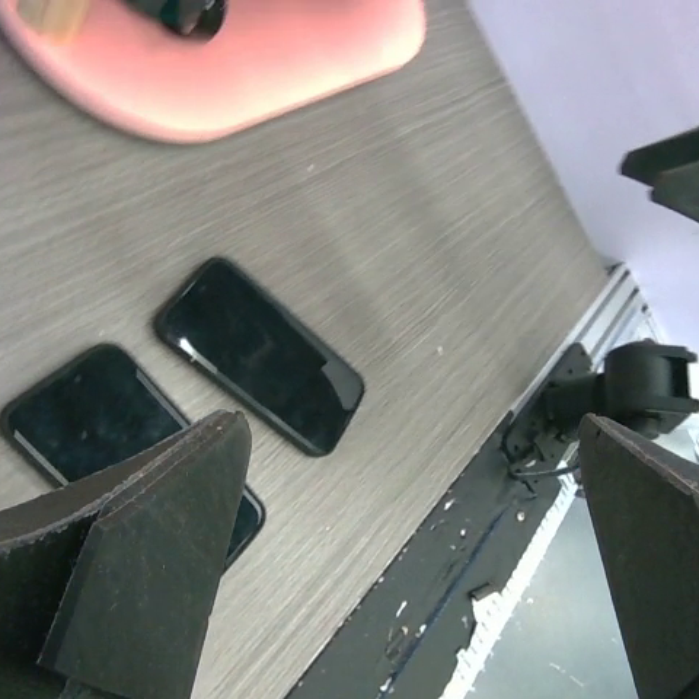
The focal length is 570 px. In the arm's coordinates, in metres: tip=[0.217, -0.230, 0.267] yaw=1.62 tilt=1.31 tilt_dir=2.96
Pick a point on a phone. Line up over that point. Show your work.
Phone: at (222, 321)
Spot straight below the gripper: (130, 499)
Offset right in the picture ≈ 0.035 m
Offset up in the picture ≈ 0.116 m
Picture right, in the arm's axes = (cos(yaw), sin(yaw)) = (cos(1.62), sin(1.62)) = (-0.049, 0.999)
Picture up, in the arm's axes = (-sin(yaw), cos(yaw)) = (-0.999, -0.049)
Move = offset right * picture right + offset up * picture up = 0.035 * (-0.049, 0.999) + 0.116 * (-0.999, -0.049) = (-0.118, 0.029) m
New position = tip + move = (0.217, -0.230) + (-0.118, 0.029) = (0.099, -0.201) m
Length of the move = sqrt((-0.118)^2 + 0.029^2) = 0.122 m
Lined up already (within 0.02 m)? 0.122 >= 0.02, so no
